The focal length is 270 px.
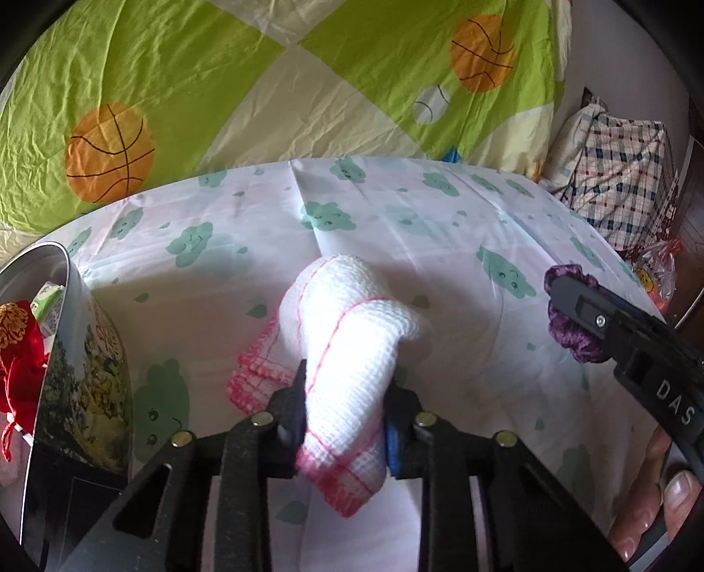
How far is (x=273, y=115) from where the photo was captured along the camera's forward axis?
274 mm

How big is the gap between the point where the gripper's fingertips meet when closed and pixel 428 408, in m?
0.05

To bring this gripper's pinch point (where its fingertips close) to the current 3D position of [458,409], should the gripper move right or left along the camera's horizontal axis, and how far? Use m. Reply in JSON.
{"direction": "right", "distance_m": 0.061}

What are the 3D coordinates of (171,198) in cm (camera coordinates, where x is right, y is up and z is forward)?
(-21.3, 12.7, 26.5)

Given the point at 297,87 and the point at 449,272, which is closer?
the point at 449,272

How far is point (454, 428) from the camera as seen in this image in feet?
0.23

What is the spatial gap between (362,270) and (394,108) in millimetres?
321

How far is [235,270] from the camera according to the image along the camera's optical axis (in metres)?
0.18

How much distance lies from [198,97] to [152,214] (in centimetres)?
15.0

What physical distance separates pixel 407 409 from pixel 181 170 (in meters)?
0.38

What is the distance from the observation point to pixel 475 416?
122 mm

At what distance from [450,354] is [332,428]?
0.326 ft

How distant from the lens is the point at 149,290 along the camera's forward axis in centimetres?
16.7

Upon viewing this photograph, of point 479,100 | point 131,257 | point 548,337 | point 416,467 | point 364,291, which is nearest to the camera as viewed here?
point 416,467

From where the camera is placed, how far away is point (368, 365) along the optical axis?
0.09 meters

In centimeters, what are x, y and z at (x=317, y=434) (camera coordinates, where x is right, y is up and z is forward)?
(-0.8, -4.0, 7.3)

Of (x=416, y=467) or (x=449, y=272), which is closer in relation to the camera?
(x=416, y=467)

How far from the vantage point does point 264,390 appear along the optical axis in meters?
0.12

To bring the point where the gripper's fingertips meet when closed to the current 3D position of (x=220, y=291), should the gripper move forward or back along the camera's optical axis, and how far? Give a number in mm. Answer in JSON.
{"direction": "forward", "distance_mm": 40}

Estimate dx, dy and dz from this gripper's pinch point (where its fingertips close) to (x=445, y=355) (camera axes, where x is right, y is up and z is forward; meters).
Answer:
(0.059, 0.003, 0.017)

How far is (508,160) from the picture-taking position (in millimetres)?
399

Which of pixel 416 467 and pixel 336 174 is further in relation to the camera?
pixel 336 174

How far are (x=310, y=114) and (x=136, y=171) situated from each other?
245 millimetres

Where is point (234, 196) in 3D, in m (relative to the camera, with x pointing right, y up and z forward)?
(-0.121, 0.116, 0.264)

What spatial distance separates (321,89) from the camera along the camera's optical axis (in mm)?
265

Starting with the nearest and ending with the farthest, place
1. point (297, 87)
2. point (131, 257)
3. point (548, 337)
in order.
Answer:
point (548, 337), point (131, 257), point (297, 87)

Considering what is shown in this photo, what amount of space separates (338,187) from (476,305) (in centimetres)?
19.5
